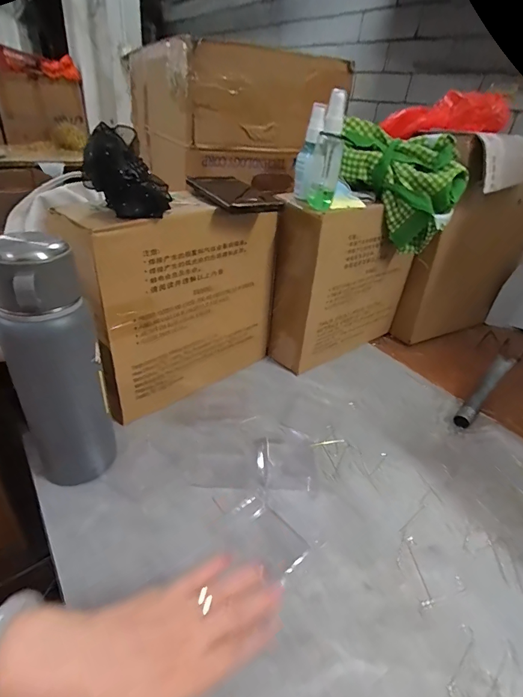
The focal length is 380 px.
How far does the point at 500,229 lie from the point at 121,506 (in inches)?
32.45

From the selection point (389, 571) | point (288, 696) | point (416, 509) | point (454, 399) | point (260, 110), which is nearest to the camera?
point (288, 696)

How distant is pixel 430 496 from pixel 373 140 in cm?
52.1

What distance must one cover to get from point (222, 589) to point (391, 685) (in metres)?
0.162

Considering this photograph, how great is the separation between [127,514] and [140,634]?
18.4 cm

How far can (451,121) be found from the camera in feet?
2.135

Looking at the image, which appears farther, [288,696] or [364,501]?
[364,501]

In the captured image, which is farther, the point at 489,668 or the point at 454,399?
the point at 454,399

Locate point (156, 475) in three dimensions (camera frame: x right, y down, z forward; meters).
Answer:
(-0.125, 0.151, 0.448)

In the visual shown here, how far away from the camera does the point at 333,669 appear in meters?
0.312

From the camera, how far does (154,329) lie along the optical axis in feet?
1.610

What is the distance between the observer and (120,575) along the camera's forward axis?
1.215ft

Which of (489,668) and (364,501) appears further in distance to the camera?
(364,501)

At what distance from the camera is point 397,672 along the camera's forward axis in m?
0.314

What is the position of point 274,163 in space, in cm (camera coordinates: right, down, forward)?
(2.5, -35.4, 72.1)

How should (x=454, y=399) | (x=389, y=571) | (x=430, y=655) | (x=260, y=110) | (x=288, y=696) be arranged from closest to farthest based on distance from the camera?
1. (x=288, y=696)
2. (x=430, y=655)
3. (x=389, y=571)
4. (x=454, y=399)
5. (x=260, y=110)

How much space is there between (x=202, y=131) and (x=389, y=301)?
0.469m

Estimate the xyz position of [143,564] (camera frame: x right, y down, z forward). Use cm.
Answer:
(-11.8, 21.8, 37.9)

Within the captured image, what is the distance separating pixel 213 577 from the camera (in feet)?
0.987

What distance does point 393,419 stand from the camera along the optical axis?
58.3cm

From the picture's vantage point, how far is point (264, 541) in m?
0.382

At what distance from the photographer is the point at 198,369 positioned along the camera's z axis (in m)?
0.581

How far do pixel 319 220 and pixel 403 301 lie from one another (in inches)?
13.43
